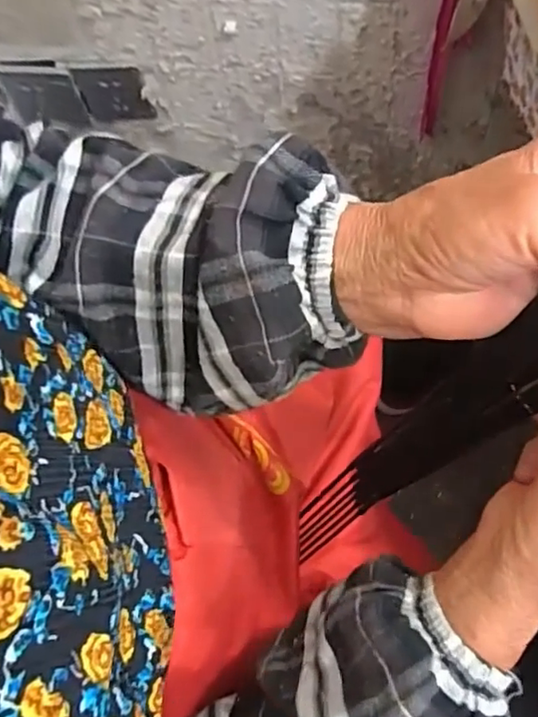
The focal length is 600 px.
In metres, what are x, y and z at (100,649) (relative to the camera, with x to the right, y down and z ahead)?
(-0.057, 0.108, 0.223)

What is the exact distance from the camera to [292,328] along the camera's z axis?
252mm

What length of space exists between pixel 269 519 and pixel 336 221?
25.5 cm

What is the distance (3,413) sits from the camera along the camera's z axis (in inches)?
8.90

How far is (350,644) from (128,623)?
0.311 ft

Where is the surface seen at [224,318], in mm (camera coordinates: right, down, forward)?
(-14, -13, 262)

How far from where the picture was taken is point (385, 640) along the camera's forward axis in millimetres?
224

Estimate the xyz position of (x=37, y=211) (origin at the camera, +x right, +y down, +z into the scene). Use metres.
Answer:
(-0.085, -0.053, 0.278)

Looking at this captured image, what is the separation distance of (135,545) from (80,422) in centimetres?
6.4

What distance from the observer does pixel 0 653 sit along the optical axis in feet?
0.630

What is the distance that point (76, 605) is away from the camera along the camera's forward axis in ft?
0.721

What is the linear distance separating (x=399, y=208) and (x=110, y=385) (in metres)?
0.153

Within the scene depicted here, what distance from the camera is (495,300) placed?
0.772 ft

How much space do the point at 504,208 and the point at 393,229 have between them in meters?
0.046

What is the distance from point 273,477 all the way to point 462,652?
232 millimetres

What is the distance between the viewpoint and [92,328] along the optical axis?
0.295 meters

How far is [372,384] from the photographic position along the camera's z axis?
57.5cm

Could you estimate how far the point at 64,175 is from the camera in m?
0.282
